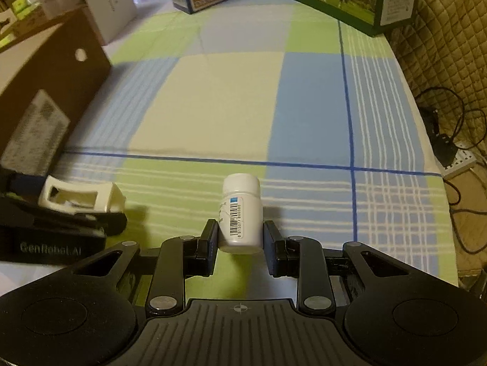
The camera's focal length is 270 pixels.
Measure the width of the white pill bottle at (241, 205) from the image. 2.3 cm
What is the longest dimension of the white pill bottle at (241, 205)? 4.5 cm
